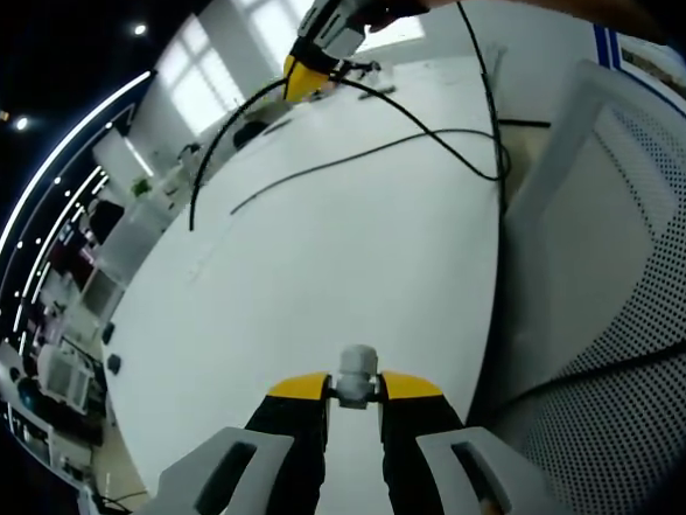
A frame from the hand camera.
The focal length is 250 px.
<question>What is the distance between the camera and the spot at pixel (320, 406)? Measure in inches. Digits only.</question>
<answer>3.0</answer>
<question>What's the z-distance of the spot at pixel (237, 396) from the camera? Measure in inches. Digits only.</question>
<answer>10.5</answer>
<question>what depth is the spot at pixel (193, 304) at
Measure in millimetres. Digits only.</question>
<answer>439</answer>
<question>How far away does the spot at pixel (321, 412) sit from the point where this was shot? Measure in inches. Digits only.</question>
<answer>2.8</answer>
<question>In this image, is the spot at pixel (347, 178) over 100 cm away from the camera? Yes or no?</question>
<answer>No</answer>
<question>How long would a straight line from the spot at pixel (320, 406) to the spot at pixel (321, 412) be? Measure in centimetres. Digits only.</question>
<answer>0.4</answer>
